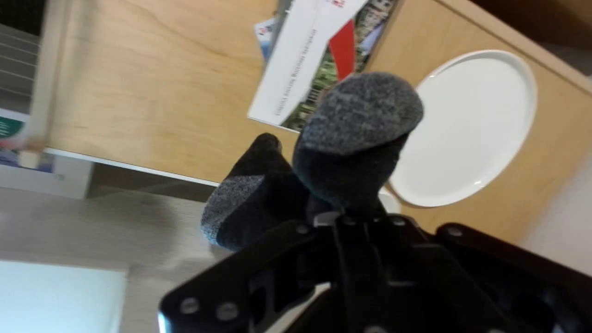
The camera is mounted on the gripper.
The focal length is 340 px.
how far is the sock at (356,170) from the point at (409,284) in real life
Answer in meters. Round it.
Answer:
0.05 m.
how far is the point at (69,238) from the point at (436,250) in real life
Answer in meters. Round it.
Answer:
0.53 m.
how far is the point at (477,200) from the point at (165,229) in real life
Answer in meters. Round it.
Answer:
0.58 m.
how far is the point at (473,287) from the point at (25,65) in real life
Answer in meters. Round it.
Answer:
0.77 m.
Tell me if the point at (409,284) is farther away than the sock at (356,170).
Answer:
No.
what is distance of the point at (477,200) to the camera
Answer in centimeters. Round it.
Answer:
65 cm.
